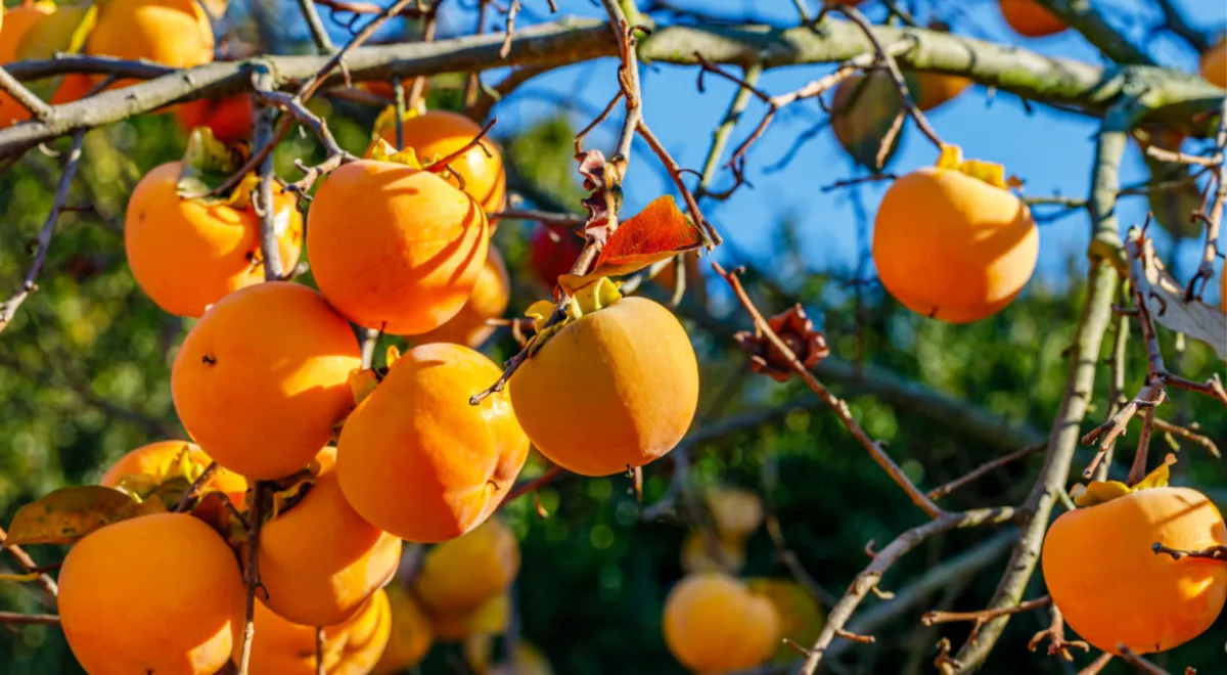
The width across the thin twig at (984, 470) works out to 0.4 cm.
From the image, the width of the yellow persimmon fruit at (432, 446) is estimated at 7.7 cm.
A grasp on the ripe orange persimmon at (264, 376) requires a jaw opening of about 7.7 cm.
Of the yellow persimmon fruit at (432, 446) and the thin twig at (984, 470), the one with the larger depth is the thin twig.
